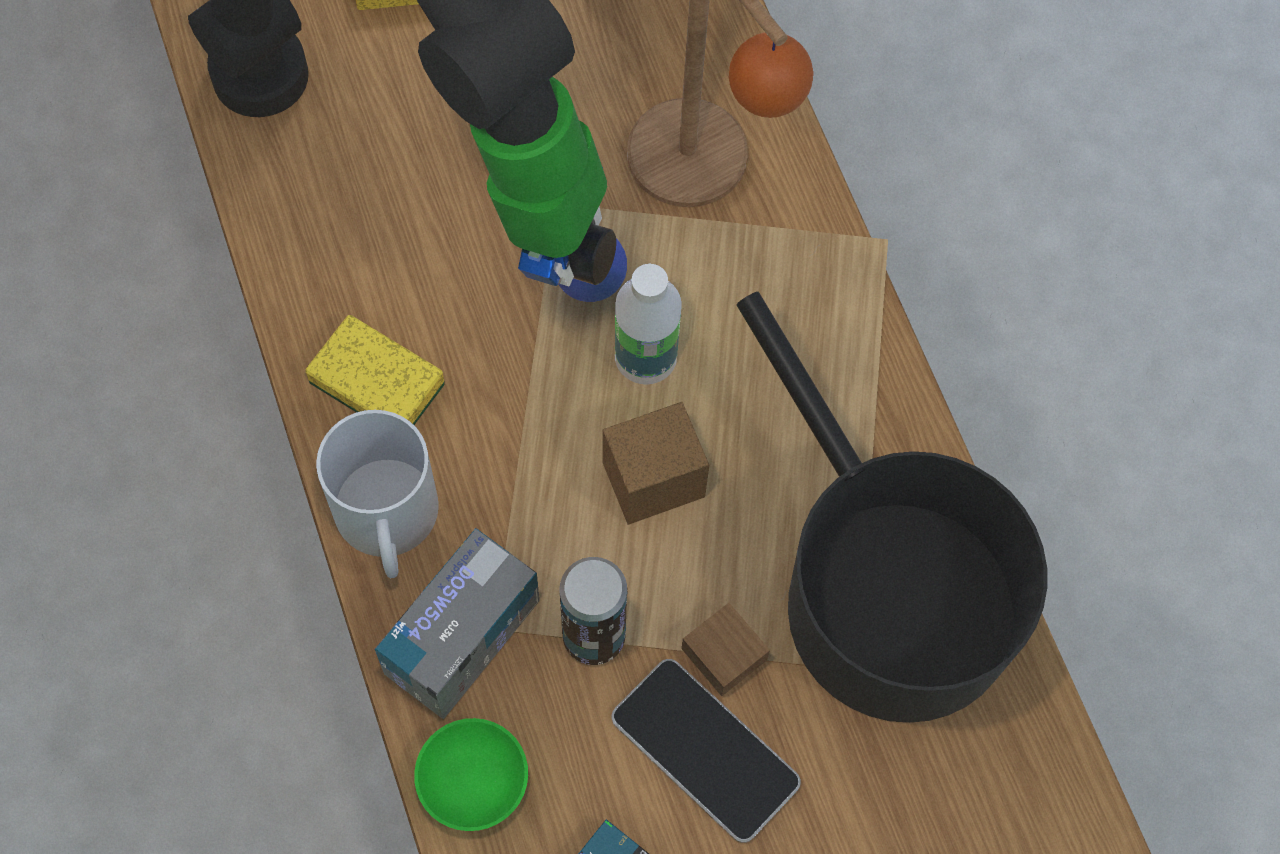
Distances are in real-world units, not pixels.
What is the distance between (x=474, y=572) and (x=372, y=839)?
2.598 feet

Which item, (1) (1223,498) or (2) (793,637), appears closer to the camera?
(2) (793,637)

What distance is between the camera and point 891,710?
5.225ft

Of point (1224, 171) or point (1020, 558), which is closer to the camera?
point (1020, 558)

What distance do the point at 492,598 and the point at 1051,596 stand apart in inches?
40.60

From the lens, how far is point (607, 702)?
1632 millimetres

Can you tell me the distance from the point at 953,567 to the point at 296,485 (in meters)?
1.032

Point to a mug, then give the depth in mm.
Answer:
[378, 478], 1699 mm

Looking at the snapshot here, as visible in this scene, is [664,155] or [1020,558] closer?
[1020,558]

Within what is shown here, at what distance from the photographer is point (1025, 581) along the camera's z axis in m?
1.616

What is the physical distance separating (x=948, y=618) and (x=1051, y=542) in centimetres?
80.7

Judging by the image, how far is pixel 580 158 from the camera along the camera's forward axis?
1356mm

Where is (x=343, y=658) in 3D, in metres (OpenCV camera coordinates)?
(-0.356, 0.278, 2.352)

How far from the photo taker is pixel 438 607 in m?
1.576

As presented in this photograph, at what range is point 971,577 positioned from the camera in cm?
167.2

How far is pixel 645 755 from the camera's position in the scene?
1615mm

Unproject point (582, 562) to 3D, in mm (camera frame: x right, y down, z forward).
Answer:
(-45, 106, 1534)

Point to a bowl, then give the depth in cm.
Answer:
(471, 774), 160.2 cm

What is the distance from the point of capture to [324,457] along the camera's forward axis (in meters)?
1.609
